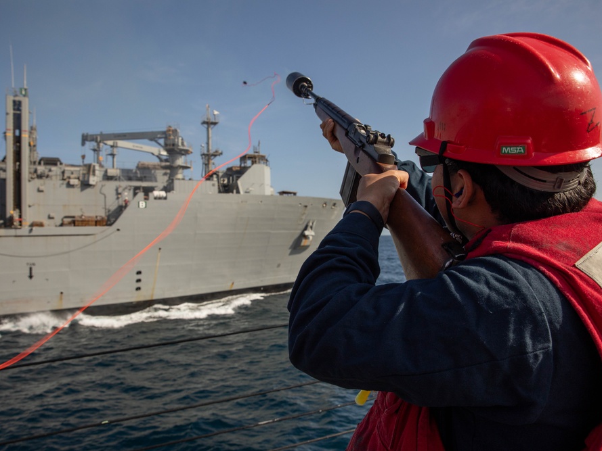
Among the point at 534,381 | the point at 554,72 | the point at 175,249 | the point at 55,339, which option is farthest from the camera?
the point at 175,249

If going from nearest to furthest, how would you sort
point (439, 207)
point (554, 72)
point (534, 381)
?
point (534, 381)
point (554, 72)
point (439, 207)

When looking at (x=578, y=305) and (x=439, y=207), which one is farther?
(x=439, y=207)

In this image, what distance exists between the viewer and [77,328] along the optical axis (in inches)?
555

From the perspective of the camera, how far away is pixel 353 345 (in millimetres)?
848

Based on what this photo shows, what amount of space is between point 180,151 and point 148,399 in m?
14.0

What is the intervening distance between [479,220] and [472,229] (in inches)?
2.9

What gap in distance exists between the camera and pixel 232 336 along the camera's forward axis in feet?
44.7

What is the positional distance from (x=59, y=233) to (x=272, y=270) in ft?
29.4

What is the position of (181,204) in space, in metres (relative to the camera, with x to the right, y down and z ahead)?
(-4.89, -0.86, 15.65)

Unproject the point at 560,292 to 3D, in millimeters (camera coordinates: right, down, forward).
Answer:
(562, 145, 816)

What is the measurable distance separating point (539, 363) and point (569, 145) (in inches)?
23.5

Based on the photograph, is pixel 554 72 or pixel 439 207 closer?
pixel 554 72

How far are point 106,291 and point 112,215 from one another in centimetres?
385

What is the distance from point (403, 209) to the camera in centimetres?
136

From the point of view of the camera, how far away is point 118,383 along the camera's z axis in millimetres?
9436

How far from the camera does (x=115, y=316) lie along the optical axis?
1549 centimetres

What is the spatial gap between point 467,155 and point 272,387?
9023 mm

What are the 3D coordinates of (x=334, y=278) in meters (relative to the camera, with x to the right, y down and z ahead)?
(0.09, 0.13, 0.96)

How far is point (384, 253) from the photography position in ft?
218

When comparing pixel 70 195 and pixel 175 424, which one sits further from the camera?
pixel 70 195

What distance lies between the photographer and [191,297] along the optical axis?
16682mm

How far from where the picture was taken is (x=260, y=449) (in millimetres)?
6582
